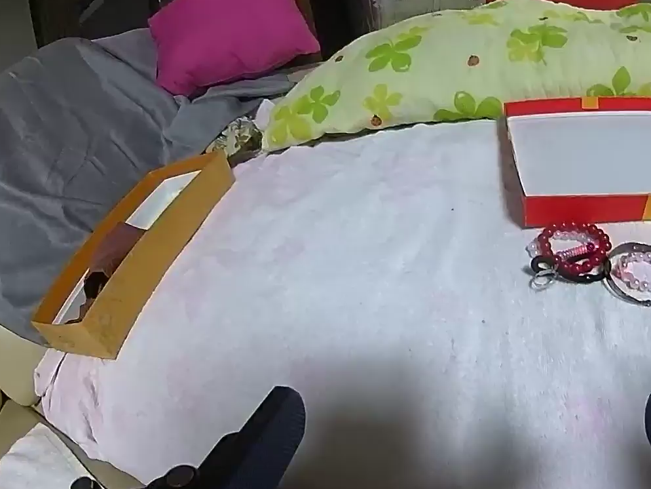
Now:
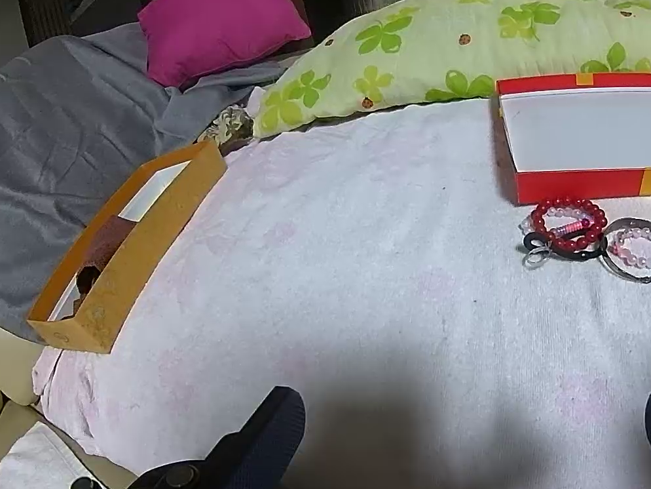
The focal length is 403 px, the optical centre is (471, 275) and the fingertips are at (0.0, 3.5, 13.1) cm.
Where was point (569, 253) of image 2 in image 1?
[574, 276]
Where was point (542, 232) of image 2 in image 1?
[549, 255]
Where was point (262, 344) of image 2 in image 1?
[272, 358]
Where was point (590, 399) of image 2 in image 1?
[593, 418]
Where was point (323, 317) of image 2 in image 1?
[334, 334]
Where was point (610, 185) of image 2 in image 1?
[614, 210]
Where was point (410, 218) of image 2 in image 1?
[420, 239]
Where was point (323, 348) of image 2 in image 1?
[333, 363]
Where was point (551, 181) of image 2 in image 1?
[557, 205]
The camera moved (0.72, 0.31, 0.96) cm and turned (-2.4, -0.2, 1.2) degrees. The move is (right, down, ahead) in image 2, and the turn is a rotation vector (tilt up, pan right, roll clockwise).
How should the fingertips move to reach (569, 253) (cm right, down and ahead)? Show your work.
Match in image 1: (574, 276)
Lens distortion: small
With the camera's turn undone = (574, 276) rotated by (2.4, 0.2, -1.2) degrees = (575, 257)
Parallax in x = 575 - 569 = 6 px, too small to triangulate
Depth ≈ 29.2 cm
Right of the camera ≈ 7.3 cm
Down from the camera ≈ -1.6 cm
Offset = (right, down, depth) - fingertips = (7.3, -1.6, 29.2) - (0.0, 3.5, 13.1) = (7.3, -5.1, 16.1) cm
Is that point where the fingertips would close? no
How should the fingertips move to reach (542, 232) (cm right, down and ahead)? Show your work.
Match in image 1: (549, 255)
Lens distortion: small
With the camera's turn undone = (549, 255) rotated by (2.4, 0.2, -1.2) degrees = (550, 236)
Parallax in x = 550 - 542 = 8 px, too small to triangulate
Depth ≈ 30.7 cm
Right of the camera = (x - centre x) × depth / focal length = (542 - 471) × 30.7 / 403 = 5.4 cm
Down from the camera = (y - centre y) × depth / focal length = (232 - 275) × 30.7 / 403 = -3.3 cm
Offset = (right, down, depth) - fingertips = (5.4, -3.3, 30.7) - (0.0, 3.5, 13.1) = (5.4, -6.8, 17.6) cm
Is that point where the fingertips would close? no
